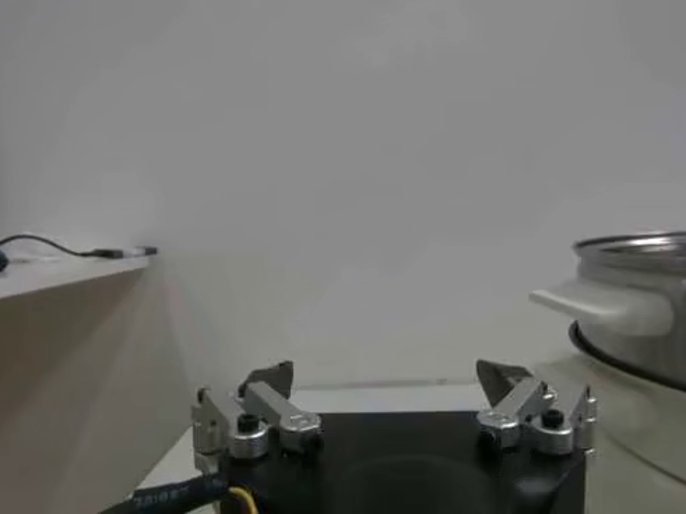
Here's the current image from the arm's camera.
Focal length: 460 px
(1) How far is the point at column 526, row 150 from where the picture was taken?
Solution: From the lens, the point at column 526, row 150 is about 62.8 cm away.
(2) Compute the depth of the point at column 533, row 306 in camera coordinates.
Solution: The distance from the camera to the point at column 533, row 306 is 65.0 cm.
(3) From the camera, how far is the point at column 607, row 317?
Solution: The picture puts the point at column 607, row 317 at a depth of 24.7 cm.
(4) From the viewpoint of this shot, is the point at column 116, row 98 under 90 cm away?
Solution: yes
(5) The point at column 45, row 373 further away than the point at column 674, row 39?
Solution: yes
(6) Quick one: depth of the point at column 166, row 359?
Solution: The point at column 166, row 359 is at a depth of 69.0 cm.
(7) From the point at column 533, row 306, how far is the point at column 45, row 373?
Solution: In the real scene, the point at column 533, row 306 and the point at column 45, row 373 are separated by 72.8 cm, point to point.
